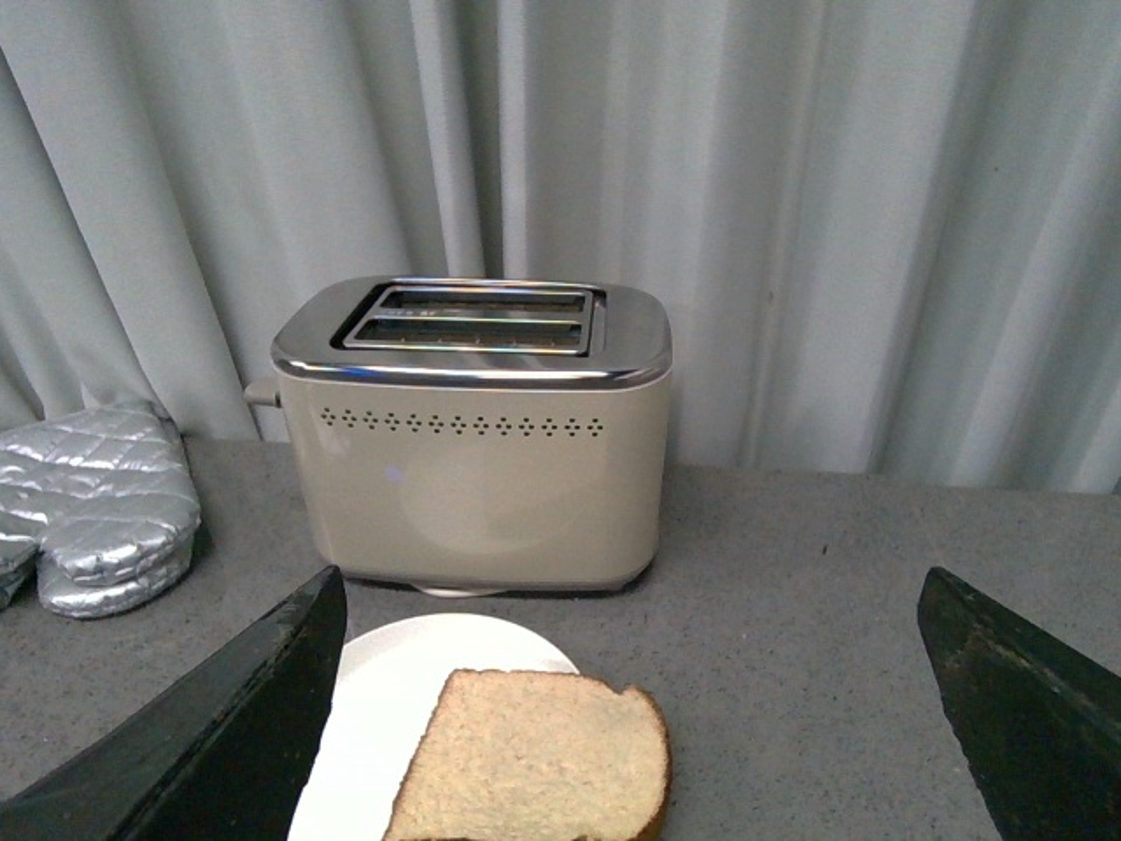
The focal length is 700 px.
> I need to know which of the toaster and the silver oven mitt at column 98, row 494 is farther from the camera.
The silver oven mitt.
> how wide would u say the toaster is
~23.5 cm.
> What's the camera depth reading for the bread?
~36.4 cm.
